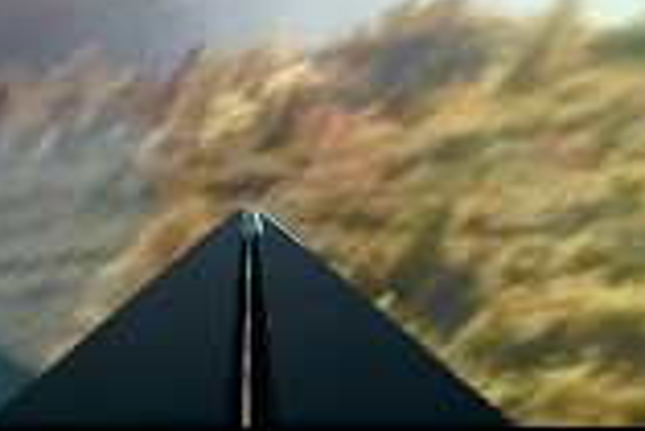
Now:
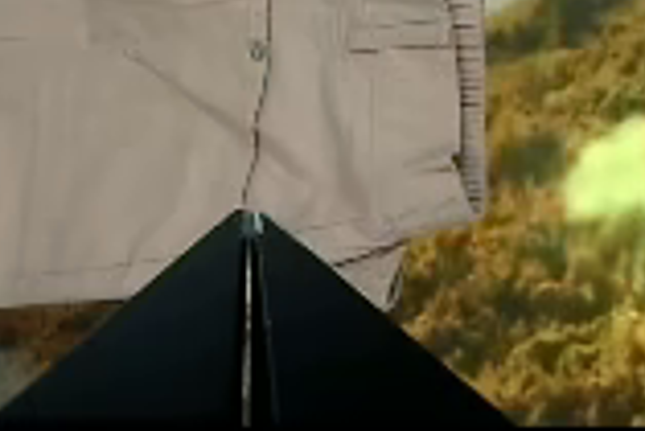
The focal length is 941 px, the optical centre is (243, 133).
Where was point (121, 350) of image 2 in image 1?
on the gripper
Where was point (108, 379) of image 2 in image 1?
on the gripper
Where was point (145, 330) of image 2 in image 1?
on the gripper
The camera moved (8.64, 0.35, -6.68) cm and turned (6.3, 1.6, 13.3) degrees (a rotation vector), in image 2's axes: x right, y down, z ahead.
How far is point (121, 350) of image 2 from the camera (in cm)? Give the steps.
In image 1: it moves with the camera, so can't triangulate
Depth by eye ≈ 11.9 cm
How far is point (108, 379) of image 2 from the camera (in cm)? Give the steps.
In image 1: it moves with the camera, so can't triangulate
Depth by eye ≈ 11.3 cm
